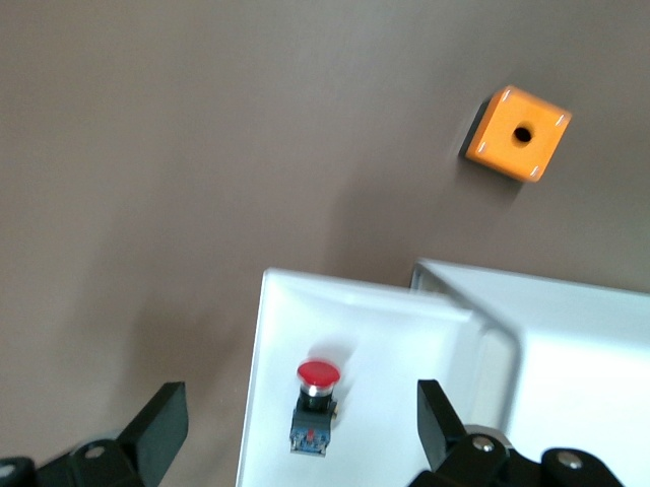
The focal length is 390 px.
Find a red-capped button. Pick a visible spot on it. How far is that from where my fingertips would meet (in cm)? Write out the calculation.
Where the fingertips would meet: pixel (301, 388), depth ≈ 16.4 cm
Red-capped button: pixel (315, 372), depth ≈ 34.2 cm
Ahead = object depth - fingertip depth = 34.2 - 16.4 = 17.8 cm
Right of the fingertips ≈ 0.0 cm
Down from the fingertips ≈ 5.2 cm
Total distance = √(ahead² + right² + down²) = √(17.8² + 0.0² + 5.2²) = 18.5 cm
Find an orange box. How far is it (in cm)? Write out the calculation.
Location: (520, 131)
Opposite edges: (500, 171), (535, 98)
Size in pixels = √((535 - 500)² + (171 - 98)²) = 81 px
Physical size ≈ 8.2 cm
Distance = focal length · physical size / size in pixels = 390 · 8.2 / 81 = 39.5 cm
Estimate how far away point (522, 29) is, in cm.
45.5
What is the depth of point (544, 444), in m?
0.231
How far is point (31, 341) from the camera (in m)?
0.527
